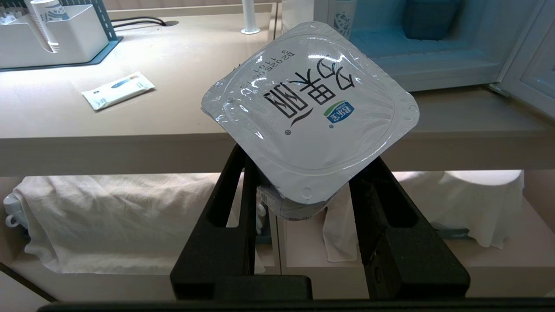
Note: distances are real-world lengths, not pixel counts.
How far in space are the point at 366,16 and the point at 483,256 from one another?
735 millimetres

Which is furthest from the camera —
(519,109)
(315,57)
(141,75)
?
(141,75)

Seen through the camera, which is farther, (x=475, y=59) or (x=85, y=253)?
(x=85, y=253)

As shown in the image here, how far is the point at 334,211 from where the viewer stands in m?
0.821

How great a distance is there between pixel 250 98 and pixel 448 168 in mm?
525

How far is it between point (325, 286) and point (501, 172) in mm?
570

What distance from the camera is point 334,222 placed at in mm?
823

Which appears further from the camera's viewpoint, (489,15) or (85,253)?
(85,253)

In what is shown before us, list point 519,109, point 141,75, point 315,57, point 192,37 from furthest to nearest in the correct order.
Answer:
1. point 192,37
2. point 141,75
3. point 519,109
4. point 315,57

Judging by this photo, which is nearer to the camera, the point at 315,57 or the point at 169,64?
the point at 315,57

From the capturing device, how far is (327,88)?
0.331 feet

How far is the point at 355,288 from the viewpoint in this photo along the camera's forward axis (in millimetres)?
869

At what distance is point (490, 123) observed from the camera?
0.465 m

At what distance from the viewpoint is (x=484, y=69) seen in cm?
50.9

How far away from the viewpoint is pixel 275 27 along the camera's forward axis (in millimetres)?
778

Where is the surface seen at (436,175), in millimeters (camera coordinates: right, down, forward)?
(398, 42, 715)

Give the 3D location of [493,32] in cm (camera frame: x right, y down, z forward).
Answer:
(38.1, -22.4, 50.1)

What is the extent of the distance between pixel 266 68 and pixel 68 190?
0.945 meters

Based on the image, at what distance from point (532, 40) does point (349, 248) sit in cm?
61.0

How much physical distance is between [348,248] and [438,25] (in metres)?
0.592

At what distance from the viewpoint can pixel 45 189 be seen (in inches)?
32.37

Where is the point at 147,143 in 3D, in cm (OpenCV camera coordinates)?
(-22.5, -2.6, 48.4)

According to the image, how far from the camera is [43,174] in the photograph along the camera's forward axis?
1.787 feet
